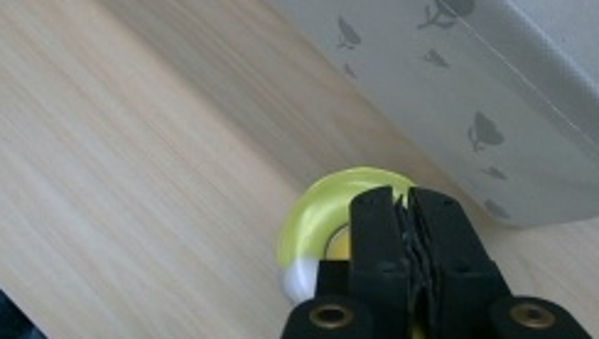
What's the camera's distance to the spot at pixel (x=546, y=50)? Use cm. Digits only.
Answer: 17.0
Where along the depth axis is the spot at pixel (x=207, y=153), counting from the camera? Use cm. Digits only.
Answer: 38.0
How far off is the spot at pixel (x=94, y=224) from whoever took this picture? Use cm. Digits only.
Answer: 37.9
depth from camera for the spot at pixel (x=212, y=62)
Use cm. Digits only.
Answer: 39.1
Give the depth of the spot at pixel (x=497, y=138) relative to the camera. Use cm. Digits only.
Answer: 24.6
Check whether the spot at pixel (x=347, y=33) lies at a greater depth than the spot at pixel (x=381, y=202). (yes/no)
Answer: Yes.
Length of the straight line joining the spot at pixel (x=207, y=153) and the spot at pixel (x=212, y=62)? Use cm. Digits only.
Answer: 6.6
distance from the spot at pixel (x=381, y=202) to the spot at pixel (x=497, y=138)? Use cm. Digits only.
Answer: 15.1
